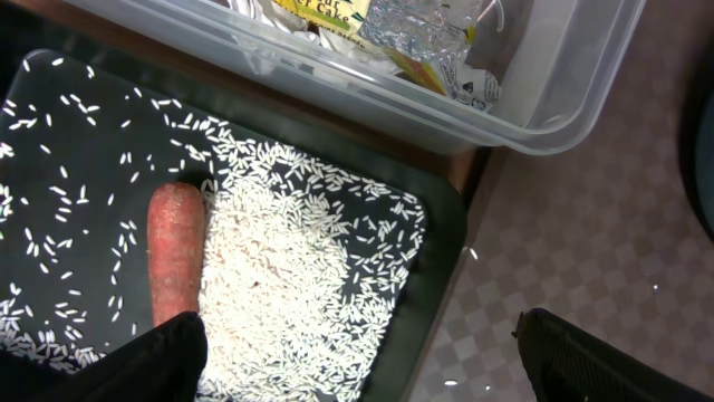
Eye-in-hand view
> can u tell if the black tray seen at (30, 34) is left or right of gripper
left
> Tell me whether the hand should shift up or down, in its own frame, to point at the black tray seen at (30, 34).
up
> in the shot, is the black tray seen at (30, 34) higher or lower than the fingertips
higher
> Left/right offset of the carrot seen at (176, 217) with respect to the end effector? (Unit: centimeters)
9.1 centimeters to the left
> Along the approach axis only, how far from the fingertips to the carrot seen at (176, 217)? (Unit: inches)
3.4 inches
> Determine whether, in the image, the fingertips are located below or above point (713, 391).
above
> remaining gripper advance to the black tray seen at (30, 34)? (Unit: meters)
0.148 meters
